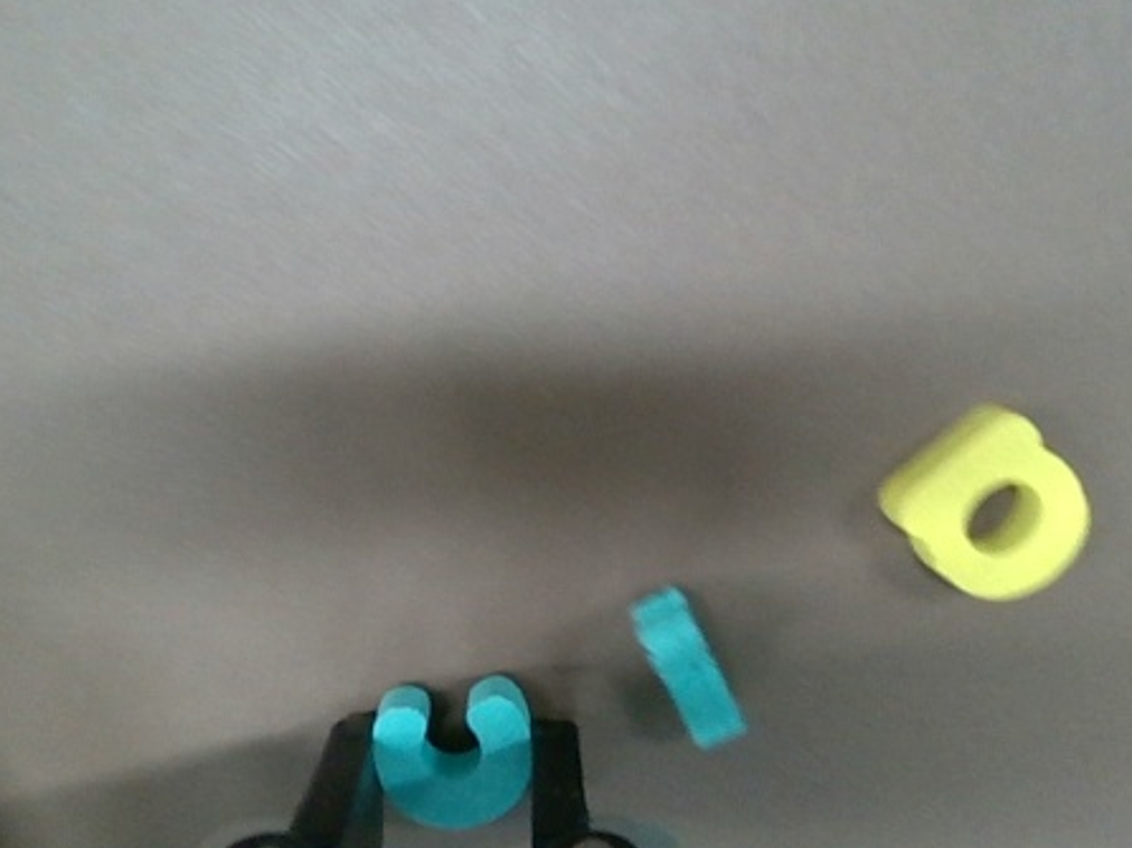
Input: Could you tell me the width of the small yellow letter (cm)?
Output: 2.5
